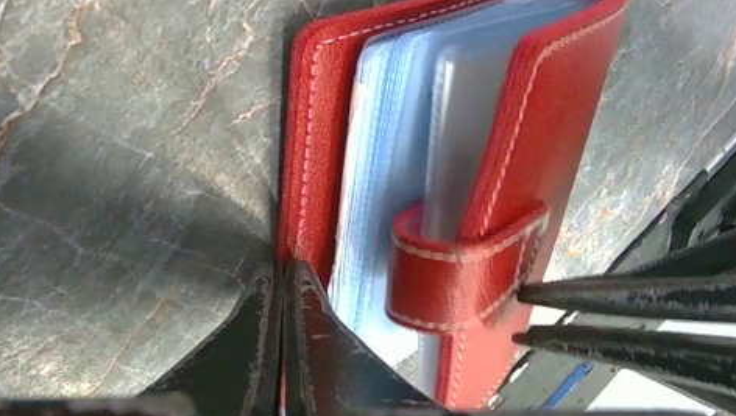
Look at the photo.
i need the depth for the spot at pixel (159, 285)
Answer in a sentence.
The camera's distance to the spot at pixel (159, 285) comes out to 12.9 centimetres.

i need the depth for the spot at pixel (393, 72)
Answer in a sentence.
The camera's distance to the spot at pixel (393, 72) comes out to 12.5 centimetres.

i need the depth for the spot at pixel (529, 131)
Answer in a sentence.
The camera's distance to the spot at pixel (529, 131) comes out to 12.6 centimetres.

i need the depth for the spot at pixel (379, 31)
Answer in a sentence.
The camera's distance to the spot at pixel (379, 31) comes out to 12.6 centimetres.

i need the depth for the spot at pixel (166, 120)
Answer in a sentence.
The camera's distance to the spot at pixel (166, 120) comes out to 11.1 centimetres.

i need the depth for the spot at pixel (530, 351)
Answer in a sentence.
The camera's distance to the spot at pixel (530, 351) comes out to 30.1 centimetres.

